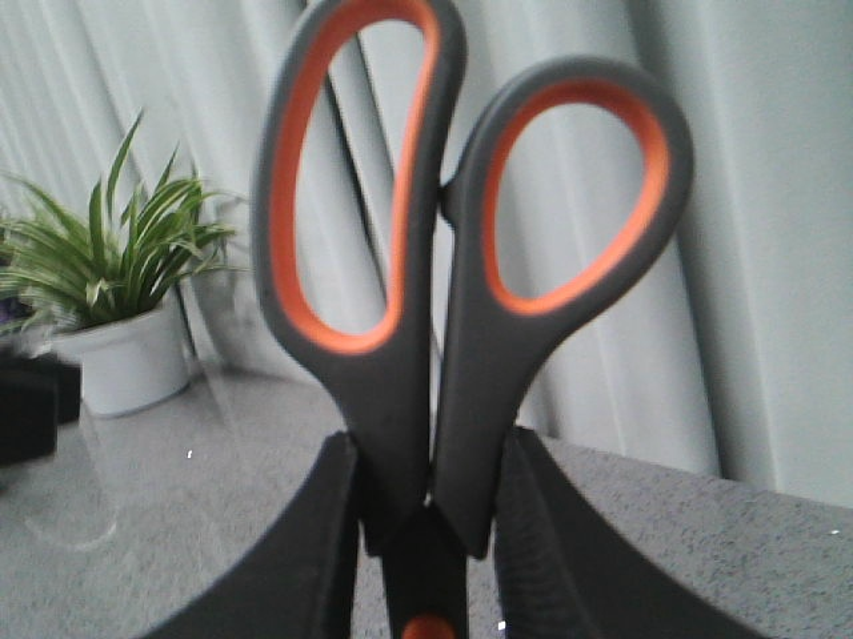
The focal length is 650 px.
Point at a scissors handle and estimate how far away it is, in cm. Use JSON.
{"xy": [375, 372], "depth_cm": 11.2}
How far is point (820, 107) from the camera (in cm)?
36.4
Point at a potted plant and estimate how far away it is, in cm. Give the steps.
Location: (96, 273)
Opposite edges: (33, 312), (222, 225)
Span in the image = sqrt((222 - 33)^2 + (312 - 225)^2) = 208 px
Physical span: about 30.7 cm
Depth = focal length * physical span / span in the image = 650 * 30.7 / 208 = 95.9 cm
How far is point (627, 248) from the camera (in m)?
0.120
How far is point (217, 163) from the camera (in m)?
0.848
